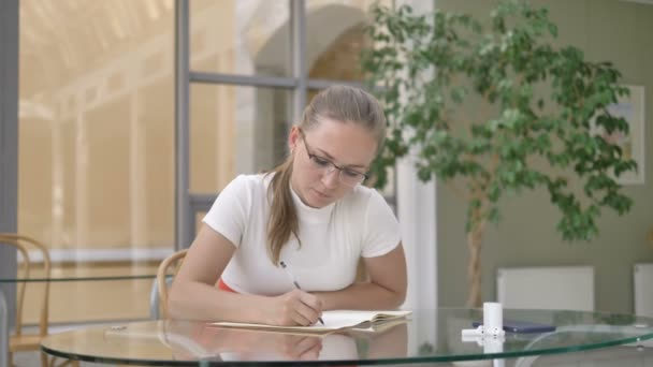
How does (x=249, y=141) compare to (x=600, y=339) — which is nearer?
(x=600, y=339)

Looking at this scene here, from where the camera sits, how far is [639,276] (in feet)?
19.5

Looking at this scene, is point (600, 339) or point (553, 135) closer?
point (600, 339)

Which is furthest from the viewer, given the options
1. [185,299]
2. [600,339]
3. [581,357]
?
[581,357]

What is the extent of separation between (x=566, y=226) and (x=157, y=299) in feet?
7.52

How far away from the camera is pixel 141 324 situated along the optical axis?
1803 millimetres

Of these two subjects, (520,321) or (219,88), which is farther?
(219,88)

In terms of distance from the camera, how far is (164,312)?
7.93 feet

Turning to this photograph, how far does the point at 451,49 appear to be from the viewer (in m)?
4.92

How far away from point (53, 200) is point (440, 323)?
3.28 metres

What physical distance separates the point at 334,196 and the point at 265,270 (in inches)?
10.2

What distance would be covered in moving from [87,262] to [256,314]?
319 cm

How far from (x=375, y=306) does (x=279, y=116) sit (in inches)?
120

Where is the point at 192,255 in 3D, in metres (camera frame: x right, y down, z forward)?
(-0.31, 0.17, 1.92)

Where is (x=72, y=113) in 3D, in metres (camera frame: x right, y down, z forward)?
(-1.41, -0.39, 4.66)

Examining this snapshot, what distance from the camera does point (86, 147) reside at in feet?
15.4

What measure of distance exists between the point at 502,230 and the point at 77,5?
9.62 feet

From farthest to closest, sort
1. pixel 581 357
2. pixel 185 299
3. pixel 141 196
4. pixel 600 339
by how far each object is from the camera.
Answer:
pixel 141 196 → pixel 581 357 → pixel 185 299 → pixel 600 339

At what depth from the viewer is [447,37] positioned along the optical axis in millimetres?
4730

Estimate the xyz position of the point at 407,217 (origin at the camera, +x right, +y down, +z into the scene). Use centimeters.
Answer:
(51, 21, 525)

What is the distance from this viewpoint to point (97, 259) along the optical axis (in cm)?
470

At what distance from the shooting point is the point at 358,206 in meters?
2.10

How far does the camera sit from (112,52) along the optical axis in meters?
4.75
